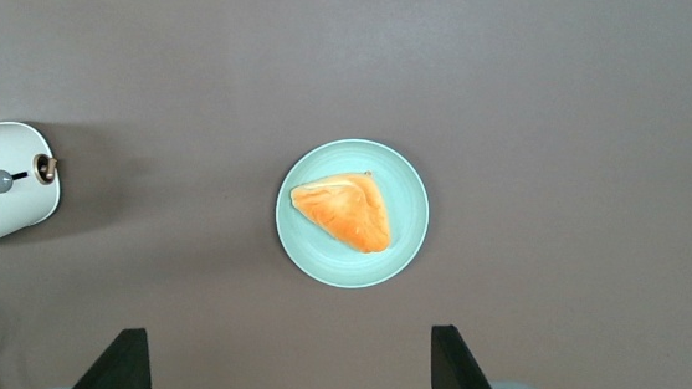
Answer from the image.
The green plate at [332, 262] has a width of 20 centimeters.
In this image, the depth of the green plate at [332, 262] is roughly 64 centimeters.
